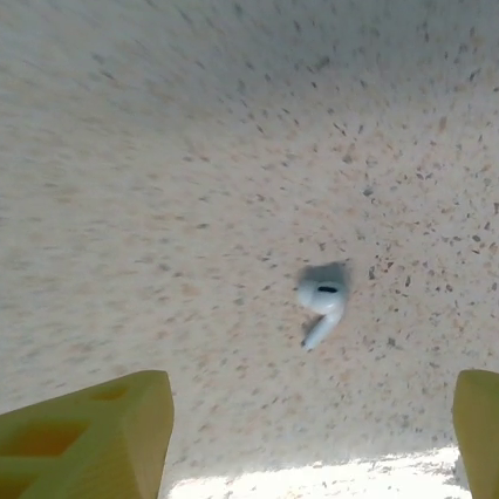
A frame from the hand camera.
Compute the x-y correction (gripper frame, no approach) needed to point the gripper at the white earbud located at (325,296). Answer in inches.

Right by 0.3 in / down by 1.7 in.

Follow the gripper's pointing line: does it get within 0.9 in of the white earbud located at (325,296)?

No.

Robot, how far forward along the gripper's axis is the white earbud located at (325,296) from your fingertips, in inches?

About 3.7 in.

